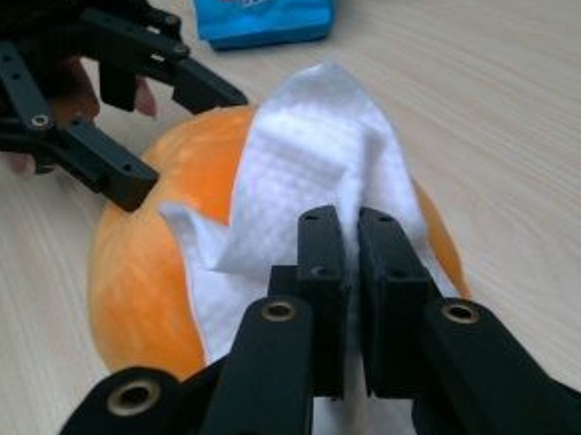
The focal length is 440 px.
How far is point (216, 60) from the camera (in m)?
0.366
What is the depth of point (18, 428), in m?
0.187
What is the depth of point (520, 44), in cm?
32.5
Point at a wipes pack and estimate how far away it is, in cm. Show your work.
Pixel: (262, 6)
Edge pixels: (196, 9), (332, 9)
Span in the image = 332 − 196 = 136 px
True span ≈ 10.8 cm
Depth = focal length × true span ÷ span in the image = 440 × 10.8 ÷ 136 = 34.9 cm
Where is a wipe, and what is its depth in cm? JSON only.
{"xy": [324, 158], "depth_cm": 12.2}
